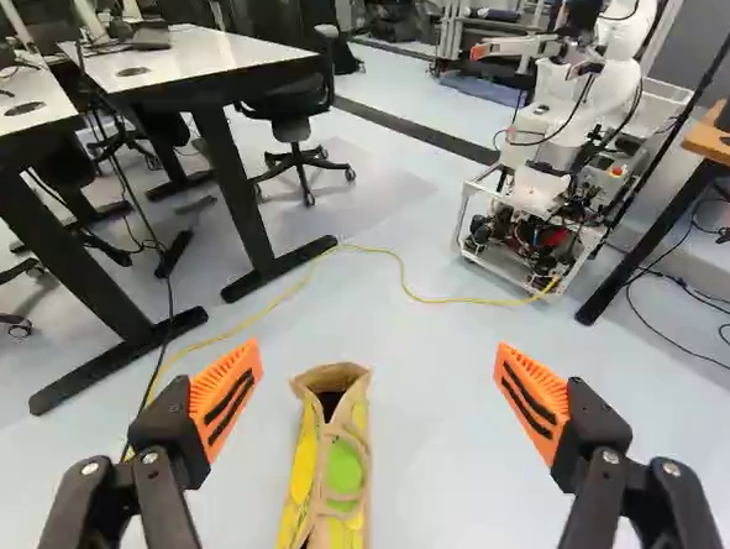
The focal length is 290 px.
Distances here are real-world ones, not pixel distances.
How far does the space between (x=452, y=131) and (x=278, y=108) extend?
1595 millimetres

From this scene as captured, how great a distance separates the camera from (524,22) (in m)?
3.197

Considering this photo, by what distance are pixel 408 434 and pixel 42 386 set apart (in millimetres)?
1287

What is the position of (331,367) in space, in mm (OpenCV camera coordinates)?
(-80, 226, 708)

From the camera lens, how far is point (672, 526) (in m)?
0.076

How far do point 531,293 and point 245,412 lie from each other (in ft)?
3.970

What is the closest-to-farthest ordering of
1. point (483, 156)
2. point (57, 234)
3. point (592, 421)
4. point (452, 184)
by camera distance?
point (592, 421)
point (57, 234)
point (452, 184)
point (483, 156)

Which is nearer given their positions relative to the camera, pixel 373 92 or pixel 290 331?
pixel 290 331

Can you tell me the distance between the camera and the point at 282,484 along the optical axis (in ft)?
2.624

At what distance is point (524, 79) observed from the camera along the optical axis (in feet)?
10.660

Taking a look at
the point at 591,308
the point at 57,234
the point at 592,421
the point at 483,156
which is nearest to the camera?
the point at 592,421

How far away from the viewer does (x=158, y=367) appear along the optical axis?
1062 mm

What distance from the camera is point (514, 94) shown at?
10.578ft

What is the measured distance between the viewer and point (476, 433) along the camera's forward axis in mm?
874

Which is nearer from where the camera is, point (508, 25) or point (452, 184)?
point (452, 184)

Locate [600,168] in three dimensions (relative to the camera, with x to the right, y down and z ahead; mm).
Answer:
(844, -378, 1027)

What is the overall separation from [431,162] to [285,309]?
1553 mm

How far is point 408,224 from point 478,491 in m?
1.226

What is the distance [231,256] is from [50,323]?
2.489ft

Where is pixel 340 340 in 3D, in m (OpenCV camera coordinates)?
(-0.093, 0.252, 1.123)

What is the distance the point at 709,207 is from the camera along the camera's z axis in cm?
104.7

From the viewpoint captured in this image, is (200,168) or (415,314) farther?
(200,168)

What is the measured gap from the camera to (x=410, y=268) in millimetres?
1387
